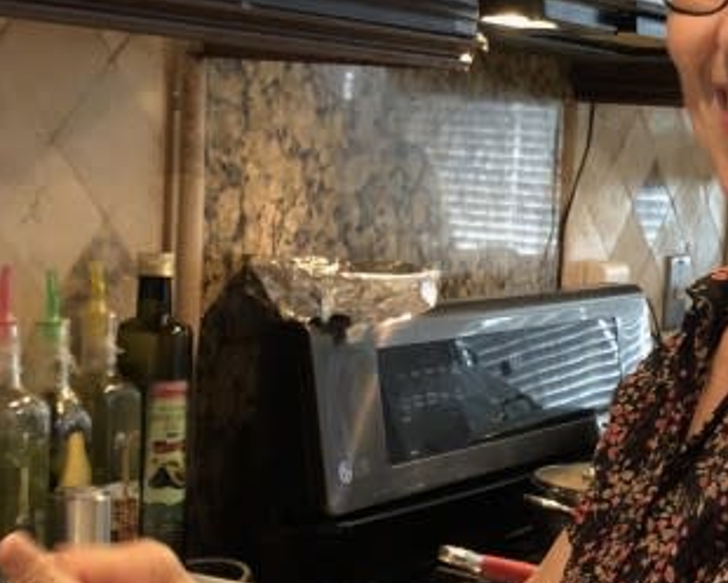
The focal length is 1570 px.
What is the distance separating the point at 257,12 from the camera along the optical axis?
4.28 ft

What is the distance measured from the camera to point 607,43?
2.19 m

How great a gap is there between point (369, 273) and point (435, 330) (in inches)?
4.9

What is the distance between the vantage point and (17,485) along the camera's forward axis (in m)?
1.53

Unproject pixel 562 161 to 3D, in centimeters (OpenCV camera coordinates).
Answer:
(32, -21, 252)

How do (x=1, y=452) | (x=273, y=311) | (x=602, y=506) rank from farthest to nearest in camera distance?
(x=273, y=311)
(x=1, y=452)
(x=602, y=506)

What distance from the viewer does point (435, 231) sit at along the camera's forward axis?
7.31 feet

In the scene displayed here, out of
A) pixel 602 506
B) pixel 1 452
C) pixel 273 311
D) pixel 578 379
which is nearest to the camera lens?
pixel 602 506

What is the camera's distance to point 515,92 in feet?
7.78

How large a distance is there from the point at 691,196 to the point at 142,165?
1417mm

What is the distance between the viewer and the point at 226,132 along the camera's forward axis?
1848 millimetres

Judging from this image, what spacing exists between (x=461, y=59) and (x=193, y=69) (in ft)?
1.14

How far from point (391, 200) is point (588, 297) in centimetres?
38

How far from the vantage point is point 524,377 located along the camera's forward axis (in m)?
2.13

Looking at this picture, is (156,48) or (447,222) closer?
(156,48)

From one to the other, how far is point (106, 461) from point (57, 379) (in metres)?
0.11

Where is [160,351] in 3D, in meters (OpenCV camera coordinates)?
(-0.21, 0.06, 1.69)

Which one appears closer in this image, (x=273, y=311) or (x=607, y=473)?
(x=607, y=473)

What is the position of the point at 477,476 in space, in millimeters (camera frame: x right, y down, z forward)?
(145, 236, 2007)

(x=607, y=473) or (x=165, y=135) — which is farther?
(x=165, y=135)

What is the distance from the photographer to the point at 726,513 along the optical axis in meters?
0.77

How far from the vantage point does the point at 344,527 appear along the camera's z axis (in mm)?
1784

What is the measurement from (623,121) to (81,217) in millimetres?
1221
